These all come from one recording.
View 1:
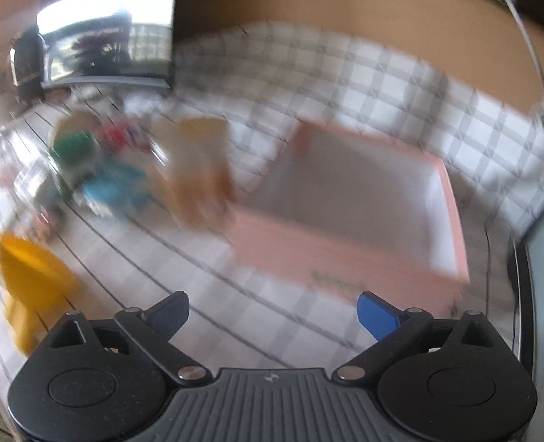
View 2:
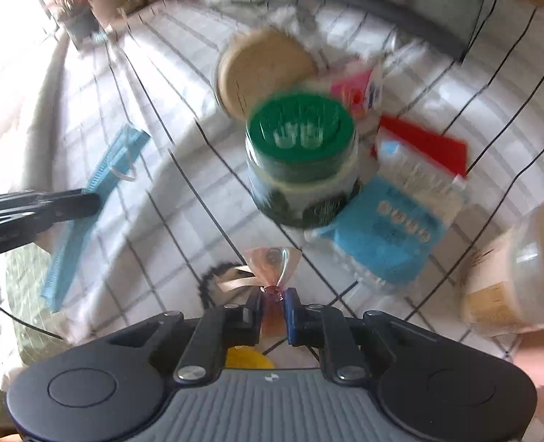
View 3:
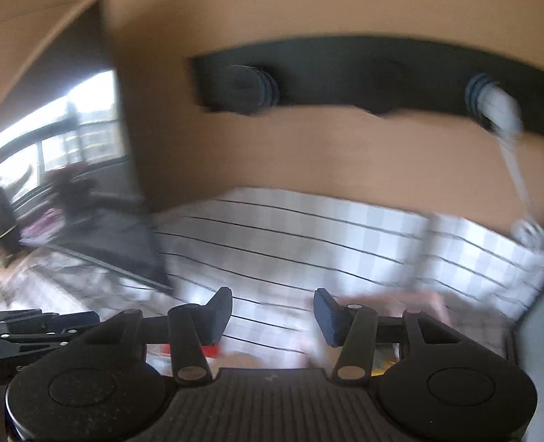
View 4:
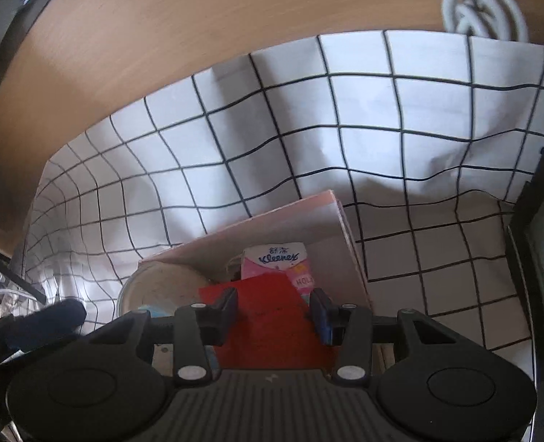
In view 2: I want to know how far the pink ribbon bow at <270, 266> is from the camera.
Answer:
14.9 cm.
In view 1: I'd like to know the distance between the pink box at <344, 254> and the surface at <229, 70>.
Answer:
35.9 cm.
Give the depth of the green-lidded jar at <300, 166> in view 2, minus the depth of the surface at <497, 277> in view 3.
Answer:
-11.9 cm.
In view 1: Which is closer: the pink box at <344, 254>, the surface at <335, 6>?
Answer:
The pink box at <344, 254>.
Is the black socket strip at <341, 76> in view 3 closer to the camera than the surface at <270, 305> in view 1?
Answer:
Nope.
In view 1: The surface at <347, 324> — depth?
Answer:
19.7 cm.
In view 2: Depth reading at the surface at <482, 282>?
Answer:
13.0 cm.
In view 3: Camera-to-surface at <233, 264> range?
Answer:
40.6 cm.
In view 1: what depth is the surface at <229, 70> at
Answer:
38.9 cm.
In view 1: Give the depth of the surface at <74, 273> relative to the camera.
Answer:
21.6 cm.
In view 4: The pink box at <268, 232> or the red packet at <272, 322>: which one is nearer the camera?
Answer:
The red packet.
